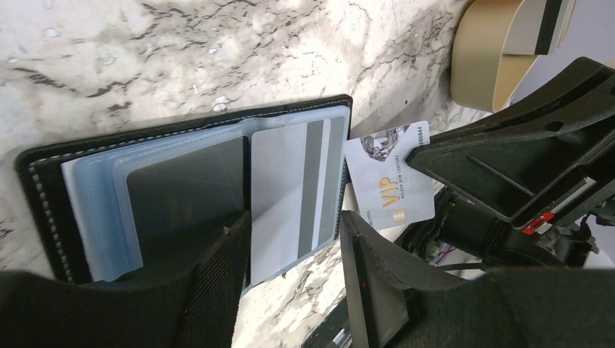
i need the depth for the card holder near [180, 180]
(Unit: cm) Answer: Close to 12.4cm.
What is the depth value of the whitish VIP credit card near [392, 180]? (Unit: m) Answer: 0.213m.
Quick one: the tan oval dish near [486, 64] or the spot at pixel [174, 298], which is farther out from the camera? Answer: The tan oval dish near [486, 64] sits farther back.
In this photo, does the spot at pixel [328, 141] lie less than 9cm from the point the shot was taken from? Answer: no
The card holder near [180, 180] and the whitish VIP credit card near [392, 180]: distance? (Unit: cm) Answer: It's about 13.9cm.
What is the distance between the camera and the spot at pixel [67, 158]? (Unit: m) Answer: About 0.095m from the camera.
